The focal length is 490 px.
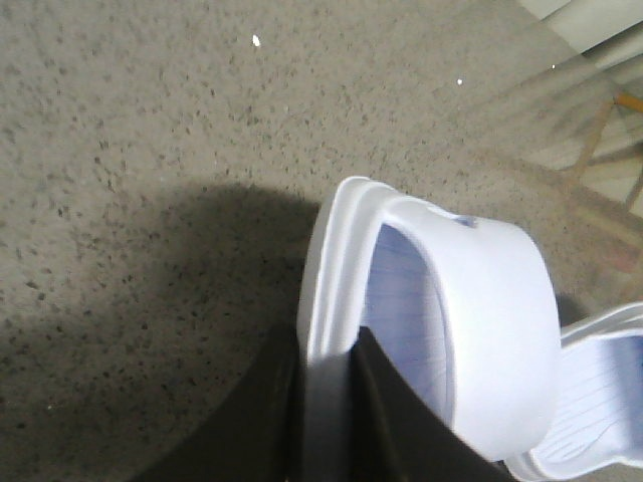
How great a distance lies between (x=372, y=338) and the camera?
0.348 feet

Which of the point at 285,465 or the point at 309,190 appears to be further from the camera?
the point at 309,190

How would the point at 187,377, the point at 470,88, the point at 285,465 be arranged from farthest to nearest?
the point at 470,88 > the point at 187,377 > the point at 285,465

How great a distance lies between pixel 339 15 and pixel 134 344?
23.5cm

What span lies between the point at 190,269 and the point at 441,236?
93 mm

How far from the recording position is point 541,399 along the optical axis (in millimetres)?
172

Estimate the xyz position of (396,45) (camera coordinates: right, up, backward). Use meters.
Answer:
(0.053, 0.125, -0.354)

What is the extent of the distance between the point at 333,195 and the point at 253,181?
0.082 m

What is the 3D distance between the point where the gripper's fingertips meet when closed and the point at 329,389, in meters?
0.017

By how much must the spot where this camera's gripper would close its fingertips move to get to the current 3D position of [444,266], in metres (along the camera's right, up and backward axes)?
(0.037, 0.019, -0.033)

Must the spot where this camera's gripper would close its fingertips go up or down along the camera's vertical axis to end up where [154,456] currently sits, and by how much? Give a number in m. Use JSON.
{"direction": "down", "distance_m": 0.041}

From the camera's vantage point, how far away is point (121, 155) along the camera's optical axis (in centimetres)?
17.9

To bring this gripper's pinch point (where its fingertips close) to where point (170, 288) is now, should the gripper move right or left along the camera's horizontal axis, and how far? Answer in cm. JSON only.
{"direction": "left", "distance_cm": 5.4}

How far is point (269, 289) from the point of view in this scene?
0.208 metres

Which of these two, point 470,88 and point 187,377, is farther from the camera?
point 470,88

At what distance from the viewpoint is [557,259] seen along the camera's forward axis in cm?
45.8

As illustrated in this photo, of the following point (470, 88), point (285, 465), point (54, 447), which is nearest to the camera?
point (285, 465)

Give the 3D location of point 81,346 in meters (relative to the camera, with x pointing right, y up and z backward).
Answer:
(-0.073, -0.038, -0.152)

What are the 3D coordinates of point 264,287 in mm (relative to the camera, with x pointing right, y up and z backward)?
(-24, -28, -207)

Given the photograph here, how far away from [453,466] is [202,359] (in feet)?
0.426

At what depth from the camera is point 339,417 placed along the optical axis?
10.0 centimetres

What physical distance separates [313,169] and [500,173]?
0.235 m

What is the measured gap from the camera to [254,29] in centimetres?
24.9

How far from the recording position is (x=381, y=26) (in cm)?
34.6

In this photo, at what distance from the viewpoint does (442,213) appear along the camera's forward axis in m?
0.183

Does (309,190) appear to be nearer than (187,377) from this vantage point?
No

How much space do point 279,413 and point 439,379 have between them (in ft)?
0.301
